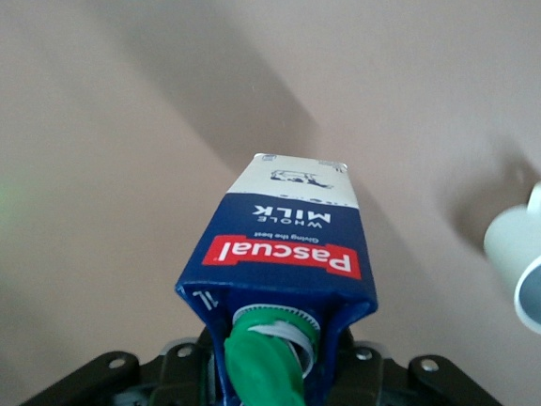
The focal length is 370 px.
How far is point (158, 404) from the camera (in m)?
0.086
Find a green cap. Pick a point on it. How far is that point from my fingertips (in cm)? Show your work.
Where the fingertips would meet: at (280, 336), depth ≈ 16.4 cm
Green cap: at (261, 364), depth ≈ 10.4 cm
Ahead = object depth - fingertip depth = 10.4 - 16.4 = -6.0 cm
Right of the fingertips ≈ -0.2 cm
Down from the fingertips ≈ -1.5 cm
Straight-line distance = √(ahead² + right² + down²) = √((-6.0)² + (-0.2)² + (-1.5)²) = 6.2 cm
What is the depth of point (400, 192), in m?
0.379
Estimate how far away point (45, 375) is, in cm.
55.9
